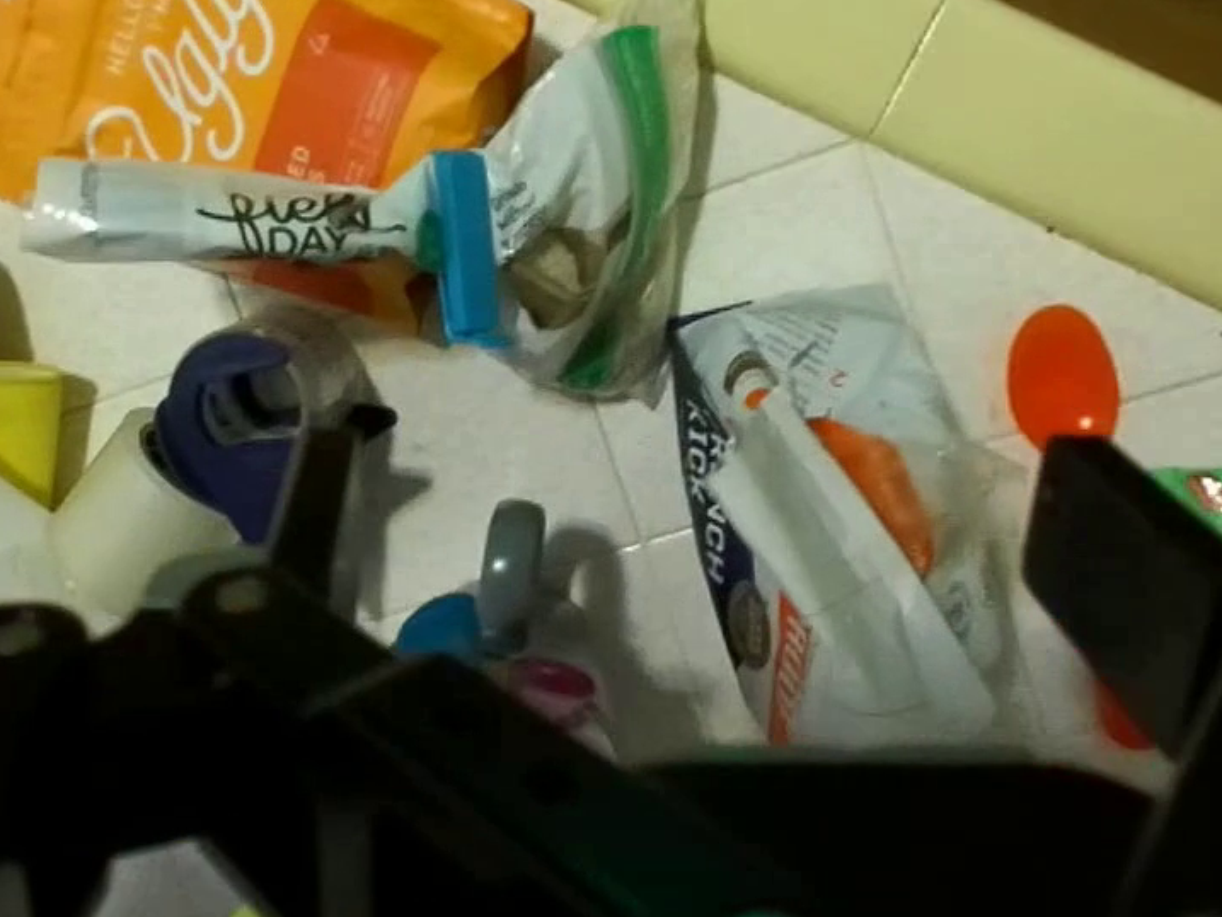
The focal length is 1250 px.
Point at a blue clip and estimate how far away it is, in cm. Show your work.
Location: (467, 247)
Endpoints: (450, 150), (476, 346)
Apparent span = sqrt((476 - 450)^2 + (346 - 150)^2) = 198 px
Real span ≈ 5.7 cm
Distance from the camera = focal length * real span / apparent span = 1250 * 5.7 / 198 = 36.0 cm
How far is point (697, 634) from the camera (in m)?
0.446
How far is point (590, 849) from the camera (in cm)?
7.6
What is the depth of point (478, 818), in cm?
8.1
